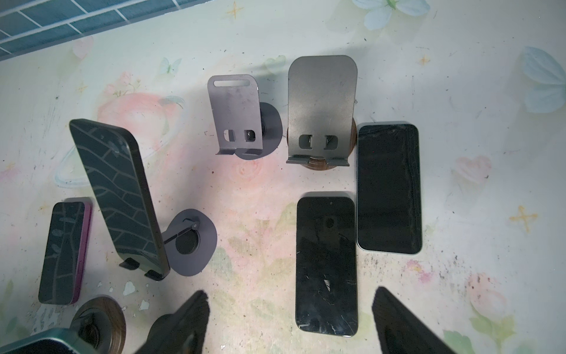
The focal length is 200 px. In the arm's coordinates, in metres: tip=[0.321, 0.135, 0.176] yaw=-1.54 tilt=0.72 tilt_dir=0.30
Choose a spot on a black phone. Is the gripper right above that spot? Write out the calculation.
Black phone: pixel (327, 278)
Spot straight below the gripper: (314, 258)
Offset right in the picture ≈ 0.015 m
Offset up in the picture ≈ -0.020 m
Picture right, in the arm's axes = (cos(yaw), sin(yaw)) = (cos(-1.54), sin(-1.54)) = (0.031, -1.000)
Picture up, in the arm's axes = (-sin(yaw), cos(yaw)) = (1.000, 0.031)
Move = offset right × picture right + offset up × picture up = 0.015 × (0.031, -1.000) + (-0.020) × (1.000, 0.031) = (-0.020, -0.016) m
New position = tip + move = (0.321, 0.135) + (-0.020, -0.016) = (0.301, 0.119) m
Distance to move = √((-0.020)² + (-0.016)²) = 0.026 m
Lined up (within 0.02 m)? 0.026 ≥ 0.02, so no
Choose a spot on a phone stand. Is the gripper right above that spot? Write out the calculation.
Phone stand: pixel (323, 78)
Spot straight below the gripper: (314, 258)
Offset right in the picture ≈ 0.021 m
Offset up in the picture ≈ 0.169 m
Picture right, in the arm's axes = (cos(yaw), sin(yaw)) = (cos(-1.54), sin(-1.54)) = (0.031, -1.000)
Picture up, in the arm's axes = (-sin(yaw), cos(yaw)) = (1.000, 0.031)
Move = offset right × picture right + offset up × picture up = 0.021 × (0.031, -1.000) + 0.169 × (1.000, 0.031) = (0.170, -0.016) m
New position = tip + move = (0.321, 0.135) + (0.170, -0.016) = (0.491, 0.119) m
Distance to move = √(0.170² + (-0.016)²) = 0.171 m
Lined up (within 0.02 m)? 0.171 ≥ 0.02, so no
